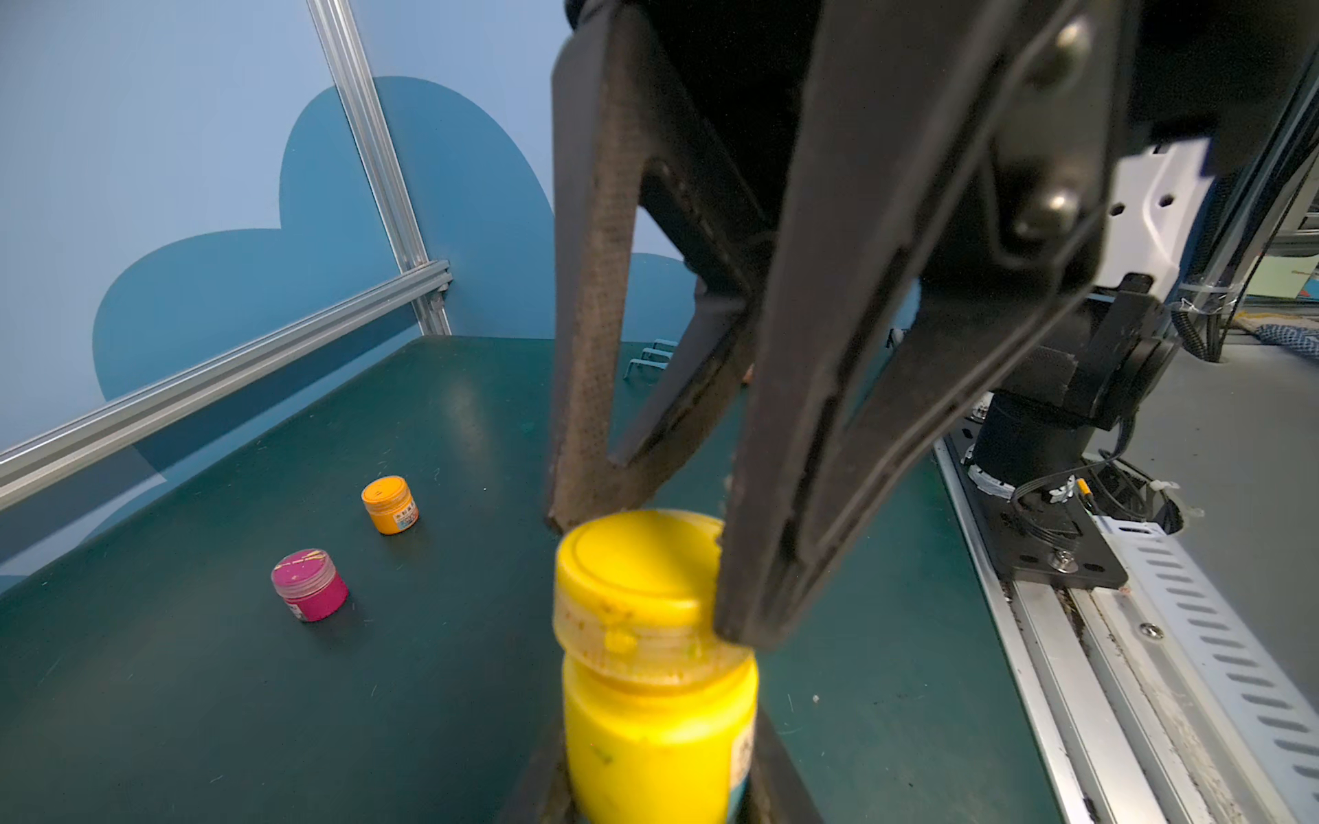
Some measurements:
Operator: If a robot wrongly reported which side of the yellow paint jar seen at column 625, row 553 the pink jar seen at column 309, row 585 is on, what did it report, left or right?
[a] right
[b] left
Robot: a
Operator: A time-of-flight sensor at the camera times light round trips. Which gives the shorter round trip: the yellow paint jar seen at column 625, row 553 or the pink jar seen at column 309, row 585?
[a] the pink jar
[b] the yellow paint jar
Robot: b
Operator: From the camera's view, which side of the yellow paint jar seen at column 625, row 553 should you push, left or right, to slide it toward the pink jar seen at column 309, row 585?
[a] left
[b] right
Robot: b
